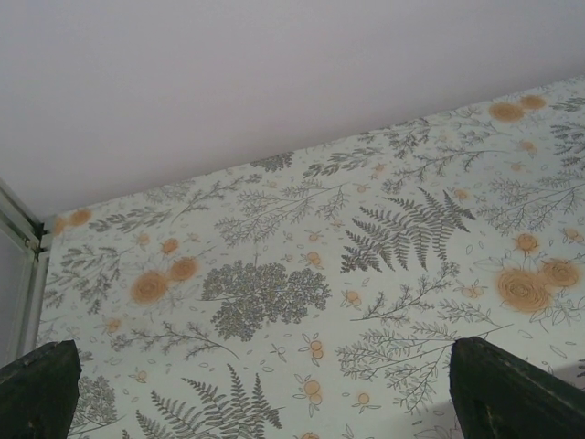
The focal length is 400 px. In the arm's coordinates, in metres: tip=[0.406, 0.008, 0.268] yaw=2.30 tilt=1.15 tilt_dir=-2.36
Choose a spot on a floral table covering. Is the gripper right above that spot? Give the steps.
Floral table covering: at (268, 288)
Where the gripper would land: below the image
Offset right in the image ≈ -0.030 m
Offset up in the image ≈ 0.174 m
Image right, in the arm's axes = (cos(yaw), sin(yaw)) = (cos(2.30), sin(2.30)) = (-0.666, 0.746)
Image up, in the arm's axes = (-sin(yaw), cos(yaw)) = (-0.746, -0.666)
Move = offset right * image right + offset up * image up = -0.030 * (-0.666, 0.746) + 0.174 * (-0.746, -0.666) = (-0.110, -0.138) m
Target = tip + move = (0.406, 0.008) + (-0.110, -0.138) = (0.296, -0.130) m
Length of the move = sqrt((-0.110)^2 + (-0.138)^2) = 0.176 m
Lined up (within 0.02 m)? 0.176 >= 0.02, so no
